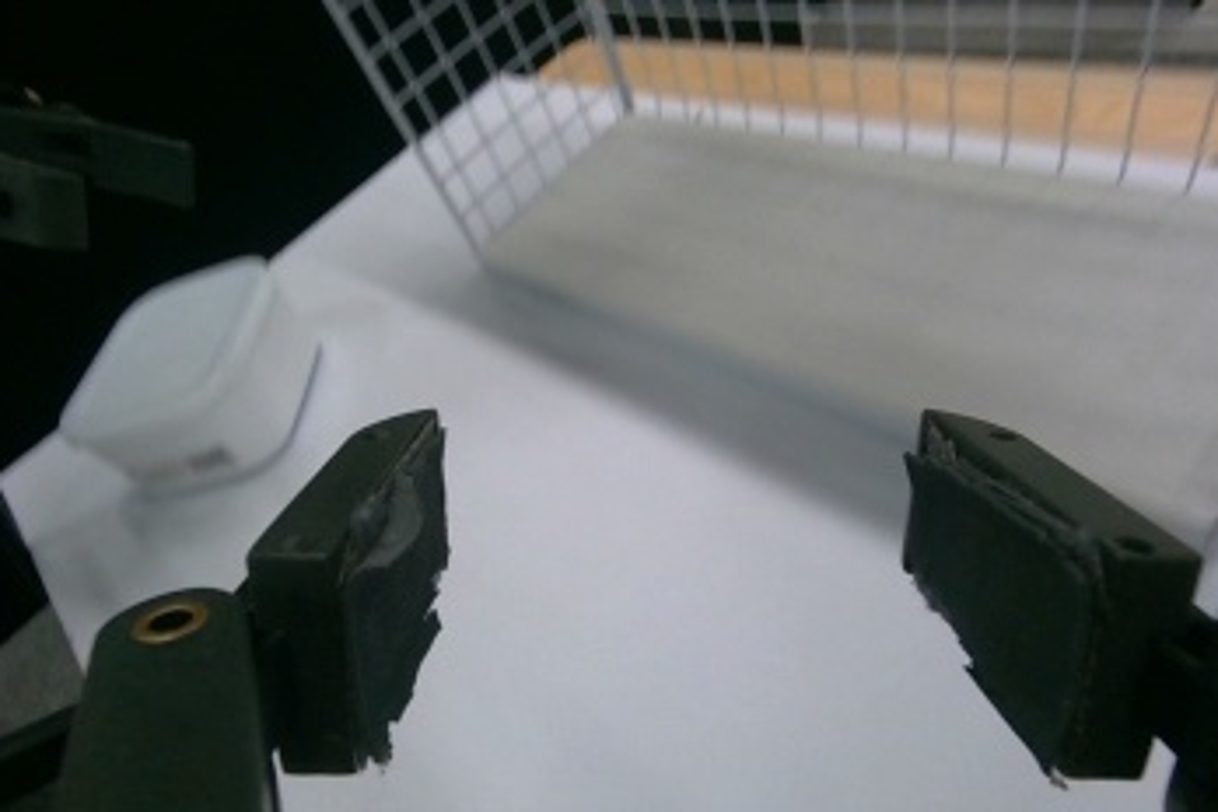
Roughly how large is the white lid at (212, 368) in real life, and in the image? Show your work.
Physical size ≈ 14.0 cm
Opposite edges: (138, 481), (278, 271)
Apparent size = √((278 − 138)² + (481 − 271)²) = 252 px
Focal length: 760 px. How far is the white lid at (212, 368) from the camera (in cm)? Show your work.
Distance = focal length × physical size ÷ apparent size = 760 × 14.0 ÷ 252 = 42.2 cm
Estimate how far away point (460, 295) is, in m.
0.472
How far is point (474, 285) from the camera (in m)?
0.475
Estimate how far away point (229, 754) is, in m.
0.053
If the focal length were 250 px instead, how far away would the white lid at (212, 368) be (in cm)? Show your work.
Distance = focal length × physical size ÷ apparent size = 250 × 14.0 ÷ 252 = 13.9 cm
